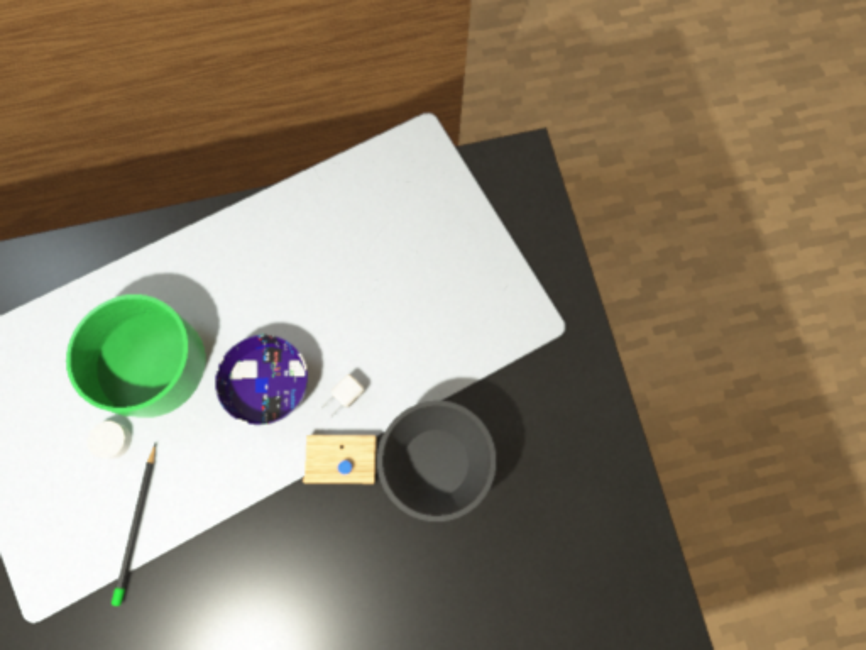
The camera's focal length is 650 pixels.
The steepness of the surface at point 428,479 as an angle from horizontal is 0°.
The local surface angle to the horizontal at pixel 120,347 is 0°.
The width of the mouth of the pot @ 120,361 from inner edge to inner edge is 10 centimetres.
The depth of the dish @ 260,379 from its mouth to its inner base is 3 centimetres.
